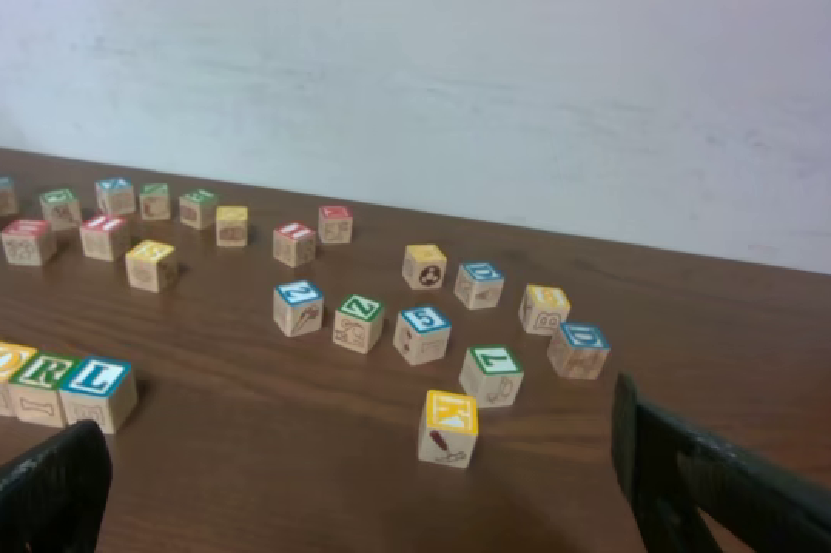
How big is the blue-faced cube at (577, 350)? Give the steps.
True span ~ 4.3 cm
Edges: (566, 378), (588, 326)
Apparent span = sqrt((588 - 566)**2 + (378 - 326)**2) = 56 px
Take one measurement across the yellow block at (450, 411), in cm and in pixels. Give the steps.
True span ~ 3.0 cm
Edges: (426, 408), (477, 416)
Apparent span = sqrt((477 - 426)**2 + (416 - 408)**2) = 52 px
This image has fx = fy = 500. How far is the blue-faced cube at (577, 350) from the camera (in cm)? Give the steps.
Distance from the camera = focal length * true span / apparent span = 500 * 4.3 / 56 = 38.4 cm
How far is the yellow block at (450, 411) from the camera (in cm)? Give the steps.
Distance from the camera = focal length * true span / apparent span = 500 * 3.0 / 52 = 28.8 cm
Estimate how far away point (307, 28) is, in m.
0.54
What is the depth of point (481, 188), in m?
0.60
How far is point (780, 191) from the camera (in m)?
0.54
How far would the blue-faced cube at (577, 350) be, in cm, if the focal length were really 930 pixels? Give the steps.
Distance from the camera = focal length * true span / apparent span = 930 * 4.3 / 56 = 71.4 cm
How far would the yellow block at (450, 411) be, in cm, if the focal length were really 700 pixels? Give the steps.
Distance from the camera = focal length * true span / apparent span = 700 * 3.0 / 52 = 40.4 cm
